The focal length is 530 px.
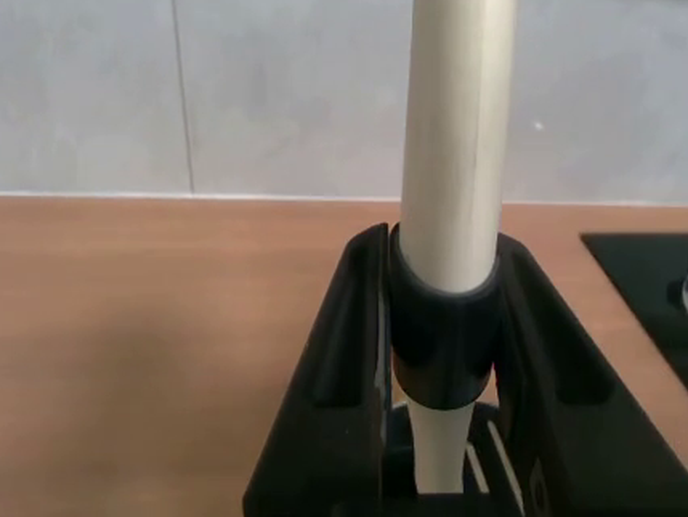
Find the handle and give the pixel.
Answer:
(457, 122)

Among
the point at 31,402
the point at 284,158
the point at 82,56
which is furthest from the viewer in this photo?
the point at 284,158

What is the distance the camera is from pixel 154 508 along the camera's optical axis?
37.4 cm

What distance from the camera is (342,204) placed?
66.7cm

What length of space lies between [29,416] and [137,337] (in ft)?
0.323

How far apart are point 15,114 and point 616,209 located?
771mm

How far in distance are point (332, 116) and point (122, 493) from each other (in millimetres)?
423

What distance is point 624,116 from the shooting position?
0.670 m

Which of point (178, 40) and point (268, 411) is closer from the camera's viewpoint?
point (268, 411)

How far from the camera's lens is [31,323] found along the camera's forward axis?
1.561 feet

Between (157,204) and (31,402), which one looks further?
(157,204)

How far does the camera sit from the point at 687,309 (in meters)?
0.559

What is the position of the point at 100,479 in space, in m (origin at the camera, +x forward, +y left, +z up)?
(0.385, 0.173, -0.157)

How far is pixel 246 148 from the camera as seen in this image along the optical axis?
2.035 feet

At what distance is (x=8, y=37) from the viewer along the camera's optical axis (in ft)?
1.670

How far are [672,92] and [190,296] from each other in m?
0.651

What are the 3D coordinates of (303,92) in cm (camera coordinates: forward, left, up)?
(58.1, 4.2, 18.1)

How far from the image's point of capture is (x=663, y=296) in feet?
1.913
